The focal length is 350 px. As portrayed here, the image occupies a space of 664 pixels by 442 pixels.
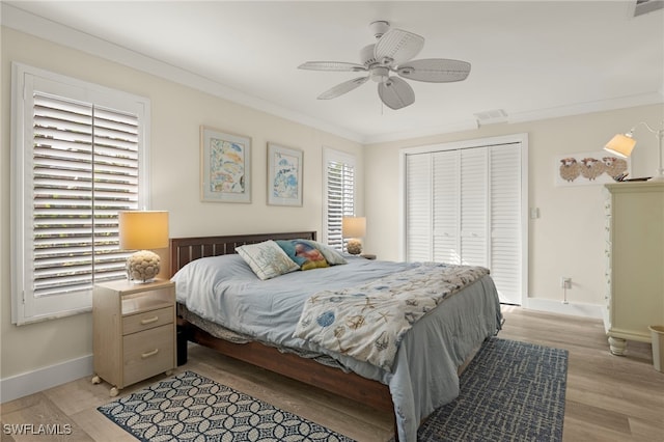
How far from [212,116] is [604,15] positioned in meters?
3.34

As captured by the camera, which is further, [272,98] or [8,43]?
[272,98]

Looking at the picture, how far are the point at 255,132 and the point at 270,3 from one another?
1.92 m

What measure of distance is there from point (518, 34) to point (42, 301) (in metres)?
3.96

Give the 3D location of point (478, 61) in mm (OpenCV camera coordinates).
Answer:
(1296, -1406, 3131)

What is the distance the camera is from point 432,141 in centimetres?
545

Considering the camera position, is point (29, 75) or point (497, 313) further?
point (497, 313)

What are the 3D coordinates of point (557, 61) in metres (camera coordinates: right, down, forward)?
(2.00, -1.41, 3.15)

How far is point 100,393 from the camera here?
2447 mm

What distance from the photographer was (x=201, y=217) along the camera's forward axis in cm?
355

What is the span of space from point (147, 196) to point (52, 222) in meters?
0.72

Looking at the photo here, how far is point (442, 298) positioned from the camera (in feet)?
7.41

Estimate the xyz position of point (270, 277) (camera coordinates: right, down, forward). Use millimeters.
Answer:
(-531, 486, 3049)

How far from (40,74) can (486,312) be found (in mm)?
3875

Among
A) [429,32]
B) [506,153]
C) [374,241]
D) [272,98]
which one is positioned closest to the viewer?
[429,32]

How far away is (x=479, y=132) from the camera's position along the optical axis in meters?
5.04

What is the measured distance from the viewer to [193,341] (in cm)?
305

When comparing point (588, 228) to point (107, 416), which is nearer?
point (107, 416)

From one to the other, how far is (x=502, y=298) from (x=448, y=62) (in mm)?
3695

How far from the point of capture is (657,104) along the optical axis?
13.0 ft

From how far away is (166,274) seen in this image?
3.23 metres

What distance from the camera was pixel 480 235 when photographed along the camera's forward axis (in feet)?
16.6

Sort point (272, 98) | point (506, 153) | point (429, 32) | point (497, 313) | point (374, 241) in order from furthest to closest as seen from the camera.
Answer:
point (374, 241) → point (506, 153) → point (272, 98) → point (497, 313) → point (429, 32)
